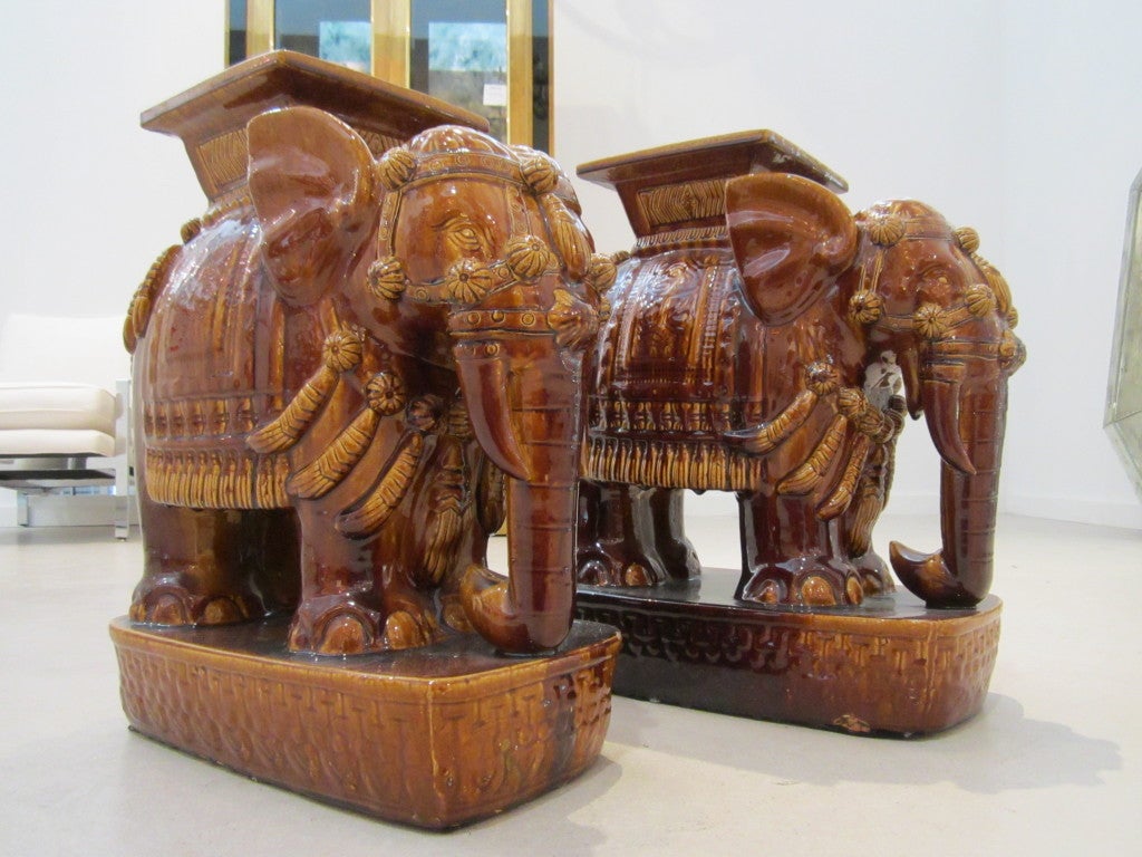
Along the camera's viewing axis, the rectangular ceramic base at pixel (375, 714) is 38.1 inches out.
The distance between the lens and the ceramic elephant statue at pixel (366, 394) is 40.6 inches.
